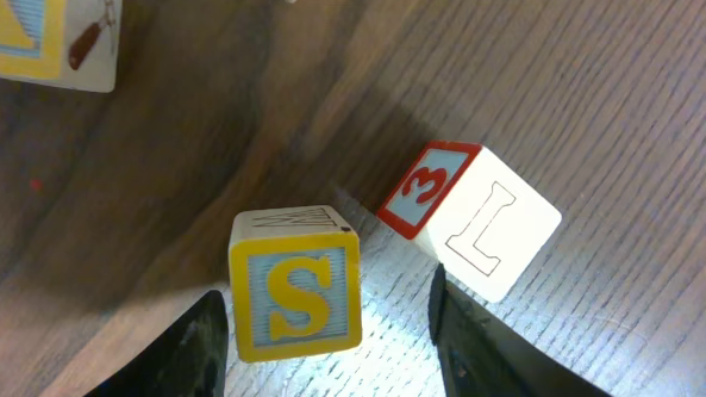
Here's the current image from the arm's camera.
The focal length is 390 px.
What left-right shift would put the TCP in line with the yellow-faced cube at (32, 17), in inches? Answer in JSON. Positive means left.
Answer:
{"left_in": 2.1}
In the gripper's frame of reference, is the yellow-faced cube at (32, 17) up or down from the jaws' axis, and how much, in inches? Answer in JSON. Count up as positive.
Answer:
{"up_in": 2.7}
